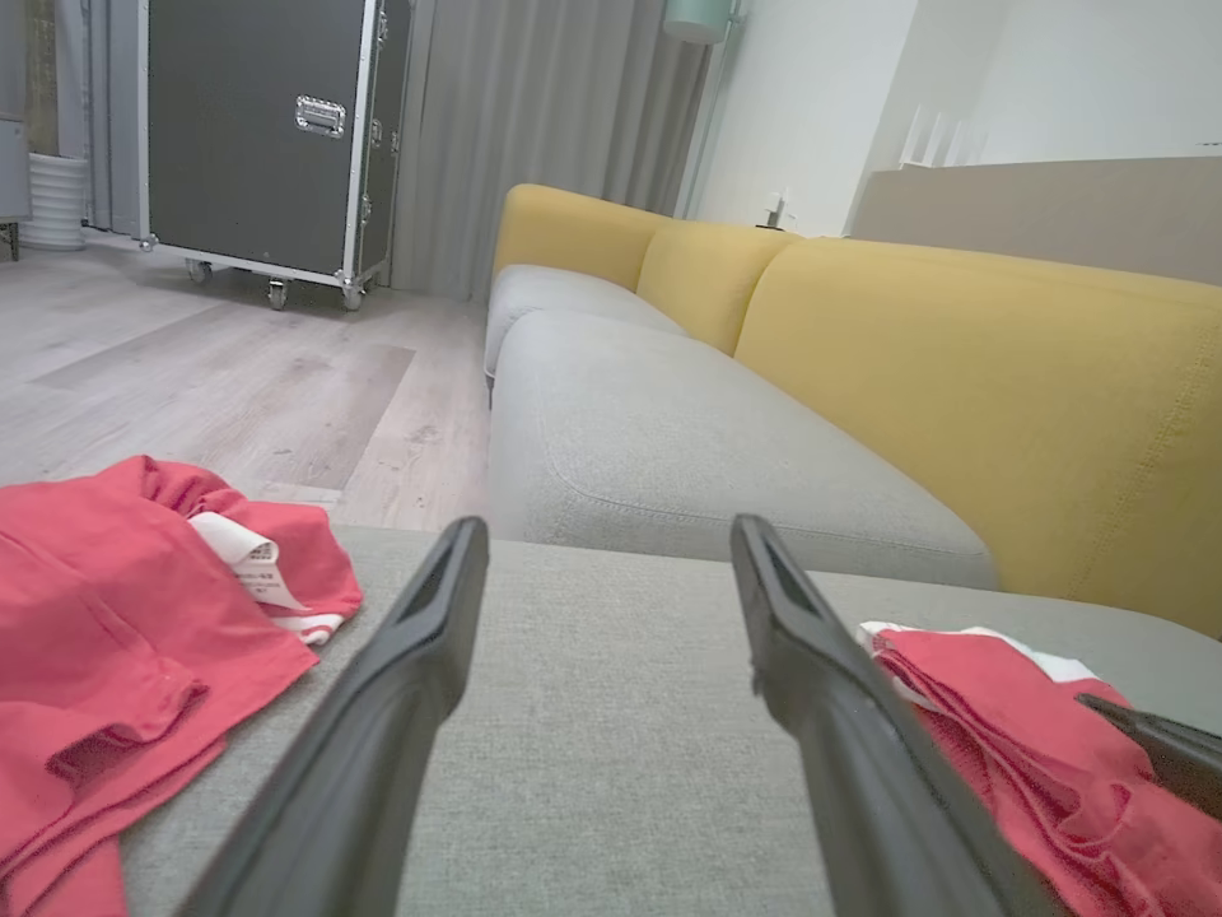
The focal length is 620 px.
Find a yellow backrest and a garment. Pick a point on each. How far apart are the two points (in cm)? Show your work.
Yellow backrest: at (1110, 405), depth ~ 67.6 cm
Garment: at (36, 651), depth ~ 19.5 cm
Difference across the image ~ 75.8 cm
Depth difference = 67.6 - 19.5 = 48.1 cm
Straight-line distance = sqrt(difference across the image**2 + depth difference**2) = sqrt(75.8**2 + 48.1**2) = 89.8 cm
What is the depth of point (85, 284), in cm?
204.6
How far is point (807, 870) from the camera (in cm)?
21.2
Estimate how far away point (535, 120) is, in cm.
314.4
